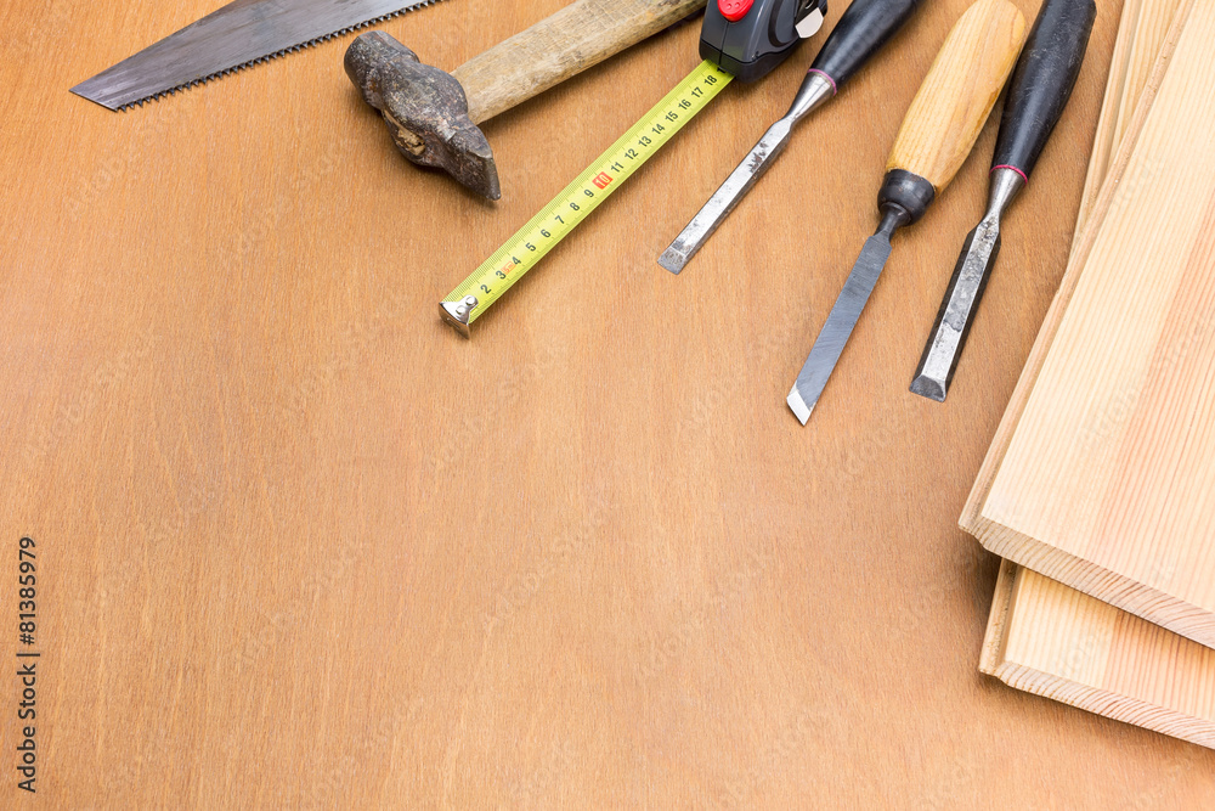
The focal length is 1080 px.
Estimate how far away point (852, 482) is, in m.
0.467
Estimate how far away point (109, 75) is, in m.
0.541
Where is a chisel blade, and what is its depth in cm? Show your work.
Position in the image: (840, 326)
Edges: (796, 414), (888, 229)
Span in pixels = sqrt((888 - 796)^2 + (414 - 229)^2) = 207 px
True span ≈ 9.2 cm
Depth = focal length * true span / span in pixels = 1080 * 9.2 / 207 = 48.0 cm
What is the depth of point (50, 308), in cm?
48.5
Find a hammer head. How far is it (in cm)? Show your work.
Position in the image: (422, 111)
Edges: (356, 38), (501, 196)
Span in pixels = sqrt((501 - 356)^2 + (196 - 38)^2) = 214 px
True span ≈ 9.9 cm
Depth = focal length * true span / span in pixels = 1080 * 9.9 / 214 = 50.0 cm
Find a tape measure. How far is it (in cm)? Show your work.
Position in the image: (580, 197)
Edges: (448, 321), (718, 68)
Span in pixels = sqrt((718 - 448)^2 + (321 - 68)^2) = 370 px
True span ≈ 17.4 cm
Depth = focal length * true span / span in pixels = 1080 * 17.4 / 370 = 50.8 cm
